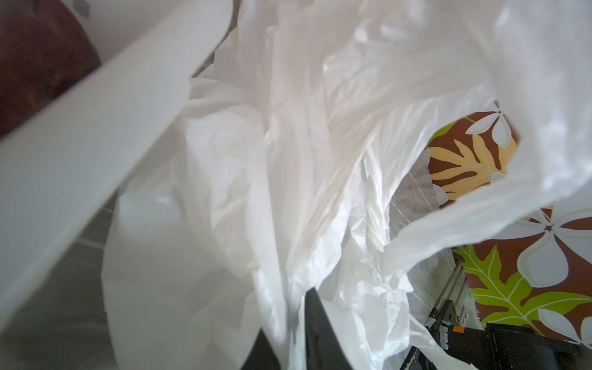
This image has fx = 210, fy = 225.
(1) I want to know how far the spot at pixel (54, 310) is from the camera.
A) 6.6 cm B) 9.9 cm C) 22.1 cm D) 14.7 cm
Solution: B
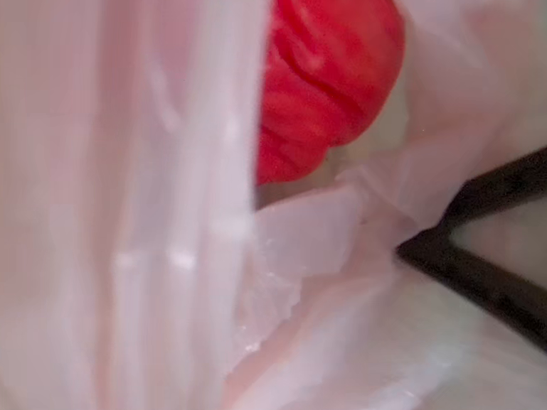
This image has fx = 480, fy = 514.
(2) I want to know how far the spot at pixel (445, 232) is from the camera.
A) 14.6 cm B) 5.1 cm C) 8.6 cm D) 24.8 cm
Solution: A
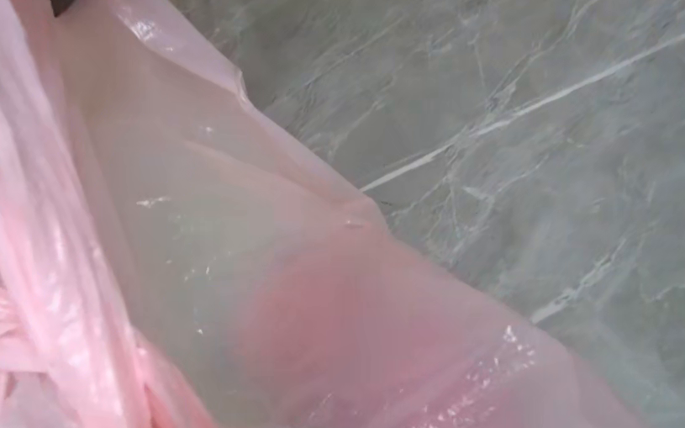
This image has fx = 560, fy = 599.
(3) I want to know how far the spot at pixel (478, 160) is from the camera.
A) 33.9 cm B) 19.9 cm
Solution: A
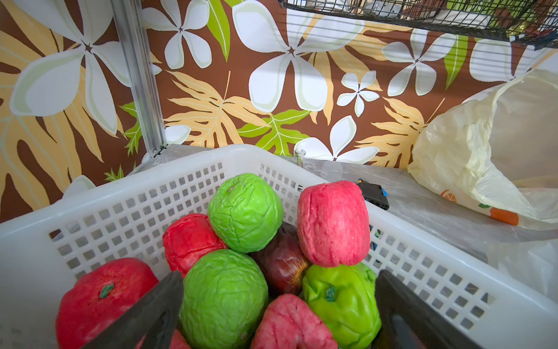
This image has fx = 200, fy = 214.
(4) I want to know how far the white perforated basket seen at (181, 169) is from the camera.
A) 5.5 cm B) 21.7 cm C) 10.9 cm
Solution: B
